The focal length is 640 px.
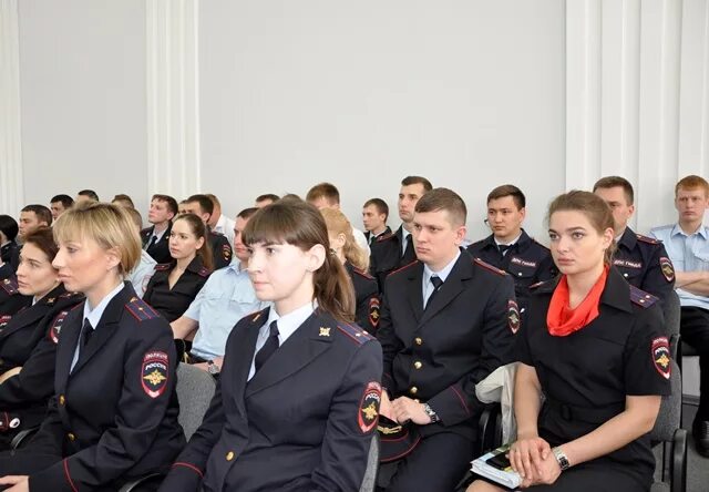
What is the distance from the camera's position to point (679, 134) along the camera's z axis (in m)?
3.96

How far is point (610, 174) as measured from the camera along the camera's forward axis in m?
4.18

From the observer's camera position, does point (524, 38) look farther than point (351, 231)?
Yes

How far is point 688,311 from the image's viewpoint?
3.58 metres

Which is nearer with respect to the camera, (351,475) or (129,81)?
(351,475)

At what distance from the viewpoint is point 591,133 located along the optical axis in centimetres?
431

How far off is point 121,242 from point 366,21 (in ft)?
13.0

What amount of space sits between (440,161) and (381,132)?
62cm

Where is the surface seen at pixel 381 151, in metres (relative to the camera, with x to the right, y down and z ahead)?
(0.23, -0.80, 5.42)

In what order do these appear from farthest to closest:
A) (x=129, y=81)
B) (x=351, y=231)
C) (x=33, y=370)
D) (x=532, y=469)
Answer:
1. (x=129, y=81)
2. (x=351, y=231)
3. (x=33, y=370)
4. (x=532, y=469)

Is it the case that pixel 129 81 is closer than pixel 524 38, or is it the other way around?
pixel 524 38

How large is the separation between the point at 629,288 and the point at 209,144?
510 centimetres

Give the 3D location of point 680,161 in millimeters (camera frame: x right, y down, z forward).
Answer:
(2010, -522, 3965)

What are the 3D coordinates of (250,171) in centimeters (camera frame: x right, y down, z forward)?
(-100, -72, 619)

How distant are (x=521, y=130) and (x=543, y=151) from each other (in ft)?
0.77

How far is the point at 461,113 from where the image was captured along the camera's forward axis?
496cm

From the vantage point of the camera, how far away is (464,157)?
4973 mm

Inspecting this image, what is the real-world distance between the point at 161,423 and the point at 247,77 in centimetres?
474

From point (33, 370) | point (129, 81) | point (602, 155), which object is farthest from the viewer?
point (129, 81)

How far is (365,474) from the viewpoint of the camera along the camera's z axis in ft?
5.31

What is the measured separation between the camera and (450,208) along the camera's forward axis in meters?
2.60

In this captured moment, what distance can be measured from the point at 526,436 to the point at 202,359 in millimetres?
1894

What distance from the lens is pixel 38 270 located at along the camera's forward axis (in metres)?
2.67
